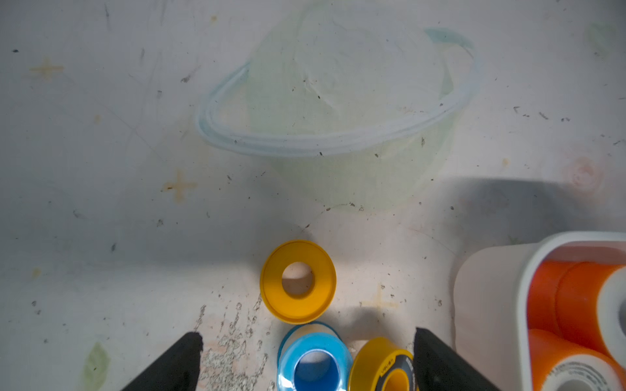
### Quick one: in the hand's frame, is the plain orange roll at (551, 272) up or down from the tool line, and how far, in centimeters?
The TCP, moving up or down in the gripper's own frame to center on the plain orange roll at (551, 272), needs to go 3.4cm down.

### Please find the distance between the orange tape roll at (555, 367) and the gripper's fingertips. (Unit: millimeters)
Distance is 173mm.

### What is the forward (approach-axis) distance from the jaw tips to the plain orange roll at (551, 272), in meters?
Something like 0.075m.

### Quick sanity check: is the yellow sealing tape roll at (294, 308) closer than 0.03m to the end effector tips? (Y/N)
N

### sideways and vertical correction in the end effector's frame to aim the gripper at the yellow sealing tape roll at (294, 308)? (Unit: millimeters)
Move the gripper 8mm to the left and 44mm down.

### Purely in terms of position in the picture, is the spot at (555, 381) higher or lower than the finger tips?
In the picture, the spot at (555, 381) appears lower than the finger tips.

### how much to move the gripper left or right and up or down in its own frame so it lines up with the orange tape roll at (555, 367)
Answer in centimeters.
Aligning the claw with the orange tape roll at (555, 367) in the gripper frame takes 16.1cm to the right and 6.0cm down.

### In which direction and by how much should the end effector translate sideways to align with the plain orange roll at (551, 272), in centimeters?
Best guess: 19.9cm to the right.

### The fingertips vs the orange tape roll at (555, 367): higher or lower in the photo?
The fingertips are higher in the photo.

